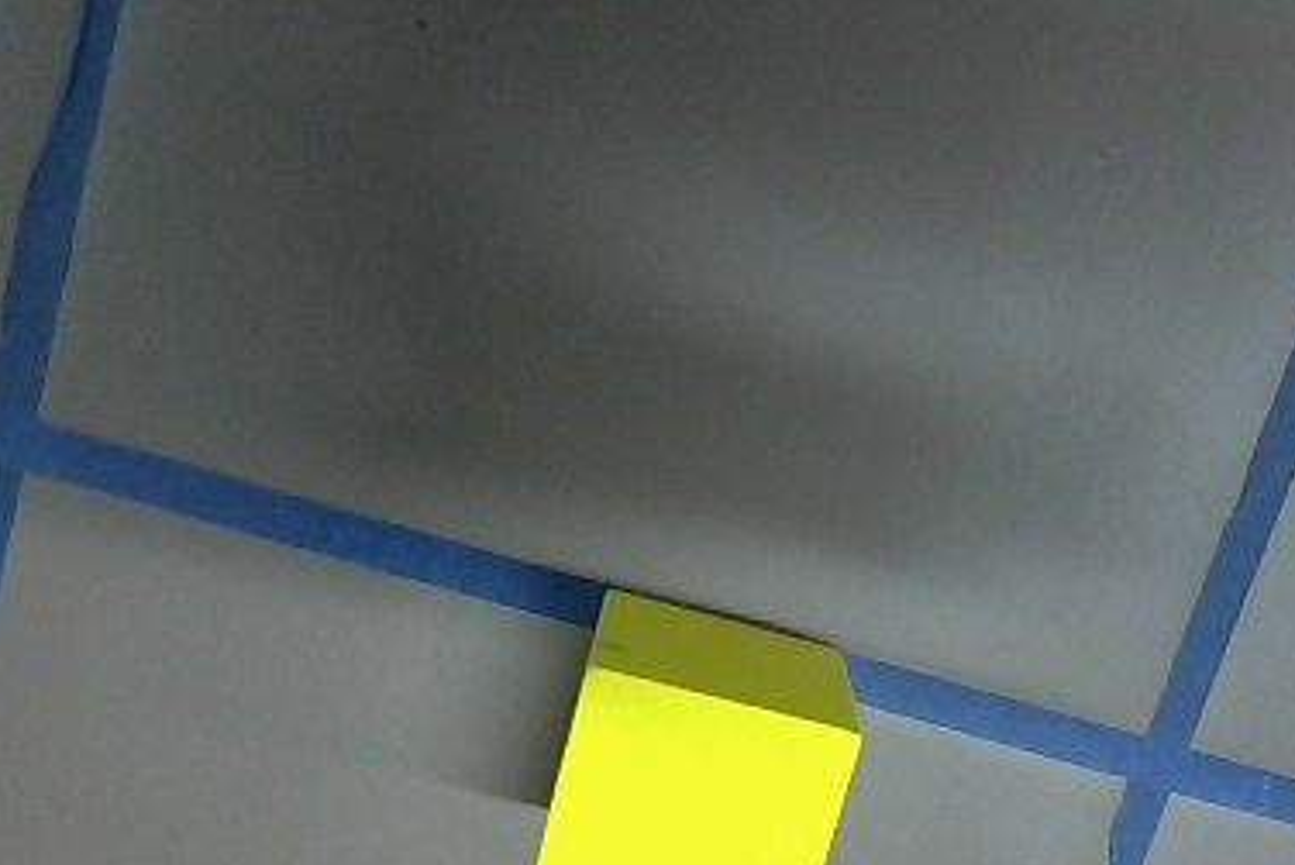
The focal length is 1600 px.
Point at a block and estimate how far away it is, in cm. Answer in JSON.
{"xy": [693, 784], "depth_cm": 27.5}
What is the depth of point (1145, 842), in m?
0.341
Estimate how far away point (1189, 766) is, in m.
0.337
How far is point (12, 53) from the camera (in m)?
0.282
